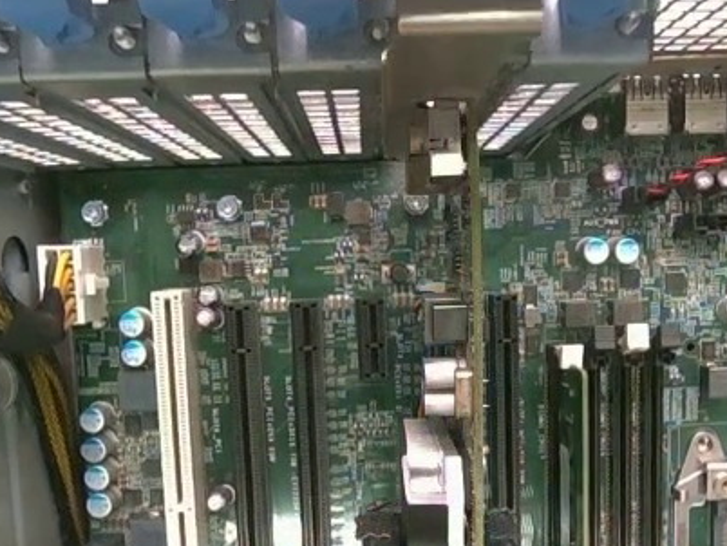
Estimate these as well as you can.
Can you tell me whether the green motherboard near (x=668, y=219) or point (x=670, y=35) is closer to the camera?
point (x=670, y=35)
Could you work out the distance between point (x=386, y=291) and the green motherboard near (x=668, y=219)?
about 0.093 m
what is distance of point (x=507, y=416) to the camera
about 0.223 m
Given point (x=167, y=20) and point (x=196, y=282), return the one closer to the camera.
point (x=167, y=20)
